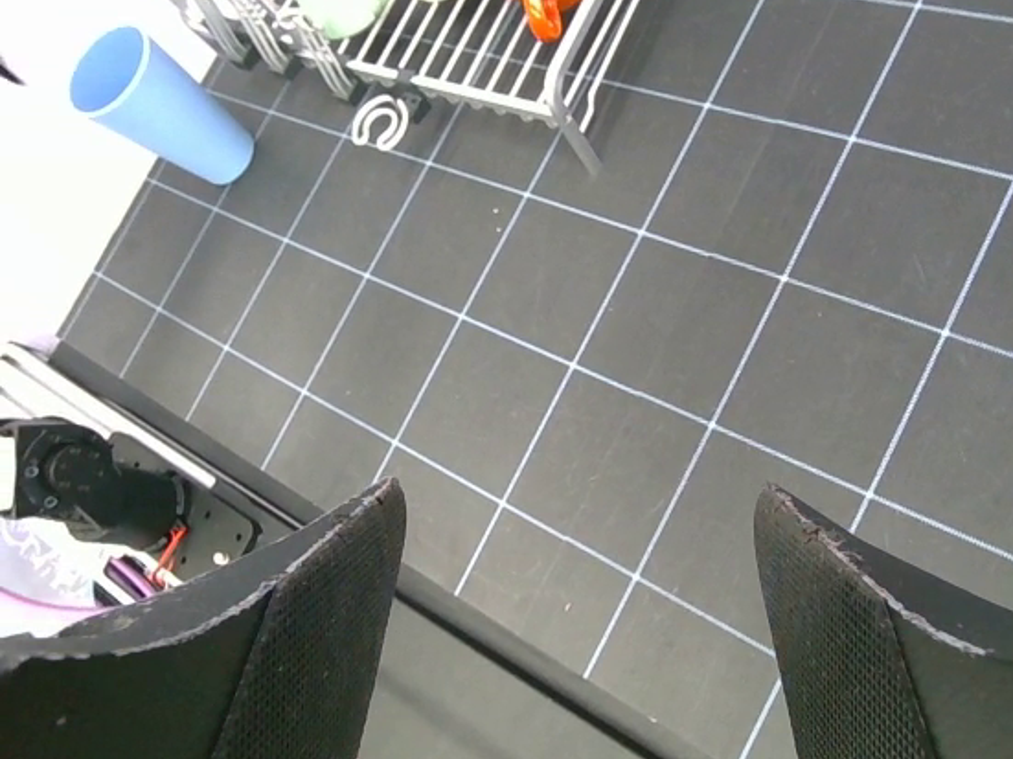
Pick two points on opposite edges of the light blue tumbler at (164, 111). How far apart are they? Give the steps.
Real span ≈ 6.9 cm
Endpoints: (145, 146), (185, 74)
Span in pixels = √((185 − 145)² + (146 − 74)²) = 82 px
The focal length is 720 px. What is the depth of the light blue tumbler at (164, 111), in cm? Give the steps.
Depth = focal length × real span ÷ span in pixels = 720 × 6.9 ÷ 82 = 60.6 cm
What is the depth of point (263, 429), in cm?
59.1
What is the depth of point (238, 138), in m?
0.661
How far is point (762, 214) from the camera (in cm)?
49.0
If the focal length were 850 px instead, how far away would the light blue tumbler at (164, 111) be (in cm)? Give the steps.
Depth = focal length × real span ÷ span in pixels = 850 × 6.9 ÷ 82 = 71.5 cm
